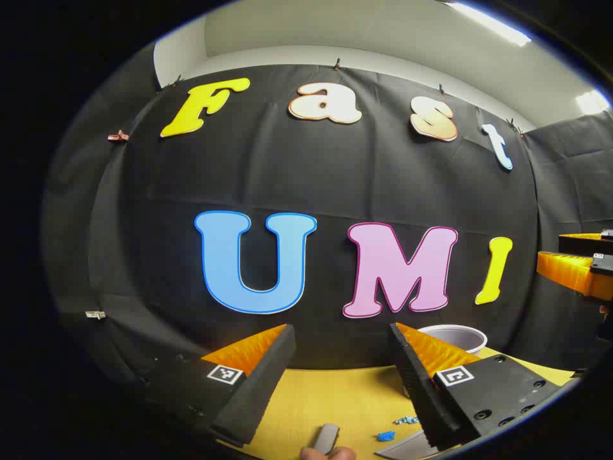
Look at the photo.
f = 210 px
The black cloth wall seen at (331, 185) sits 501 millimeters from the camera.
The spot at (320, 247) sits 505 millimeters from the camera.
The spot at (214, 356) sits 90 millimeters from the camera.
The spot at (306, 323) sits 514 millimeters from the camera.
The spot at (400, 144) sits 496 millimeters from the camera.
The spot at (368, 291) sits 500 millimeters from the camera.
